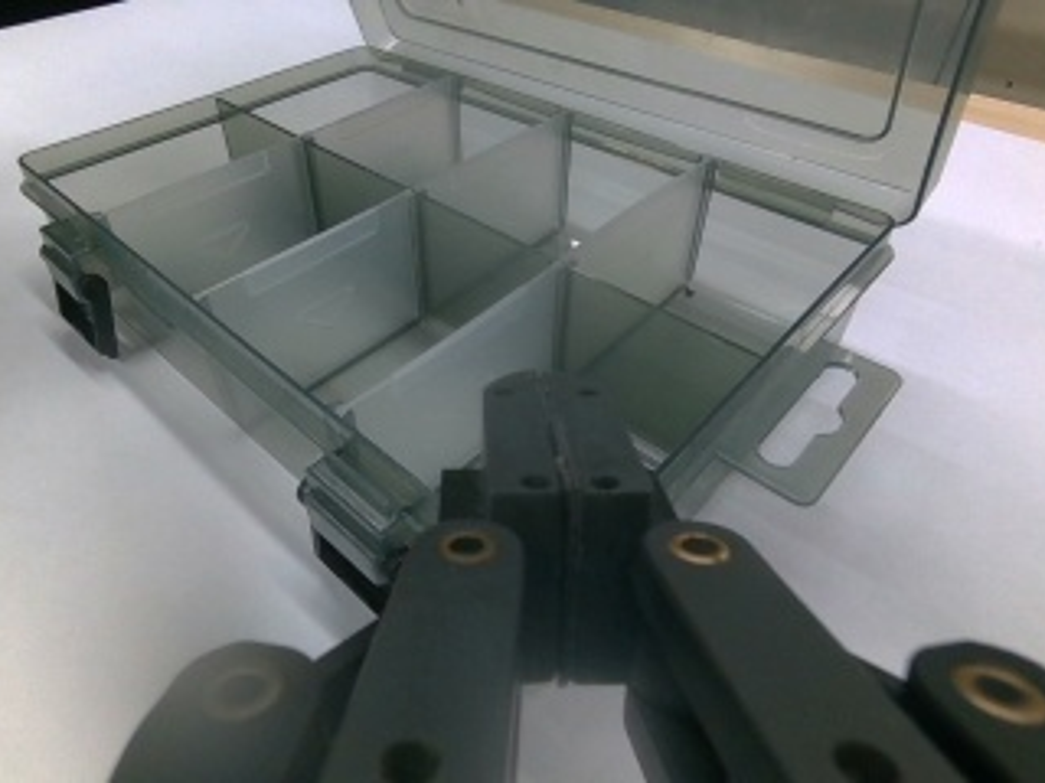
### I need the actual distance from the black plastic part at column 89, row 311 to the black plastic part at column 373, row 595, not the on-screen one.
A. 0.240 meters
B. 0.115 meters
B.

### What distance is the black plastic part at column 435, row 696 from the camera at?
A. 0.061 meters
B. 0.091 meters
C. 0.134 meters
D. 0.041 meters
A.

